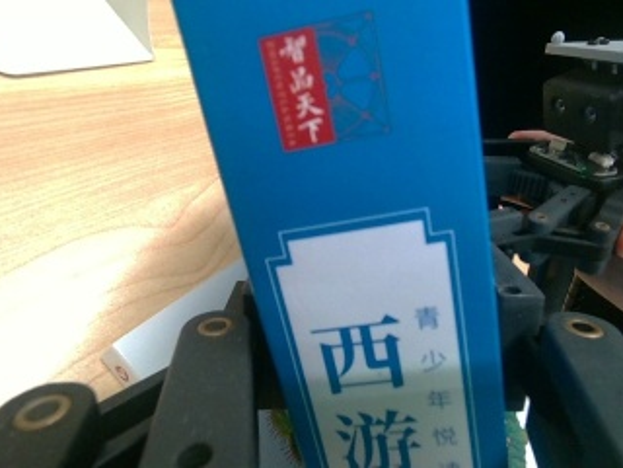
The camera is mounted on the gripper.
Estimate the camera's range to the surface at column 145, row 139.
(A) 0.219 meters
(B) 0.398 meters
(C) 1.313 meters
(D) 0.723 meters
(A)
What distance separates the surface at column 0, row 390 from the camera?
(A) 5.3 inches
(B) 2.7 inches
(A)
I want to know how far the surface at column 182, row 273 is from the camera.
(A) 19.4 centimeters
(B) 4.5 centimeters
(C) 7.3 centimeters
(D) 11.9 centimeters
(A)
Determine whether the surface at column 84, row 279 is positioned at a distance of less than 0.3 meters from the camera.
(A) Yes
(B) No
(A)
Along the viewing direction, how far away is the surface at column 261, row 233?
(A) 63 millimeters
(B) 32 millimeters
(A)
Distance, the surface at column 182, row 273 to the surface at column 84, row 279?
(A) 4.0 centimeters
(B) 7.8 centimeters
(A)
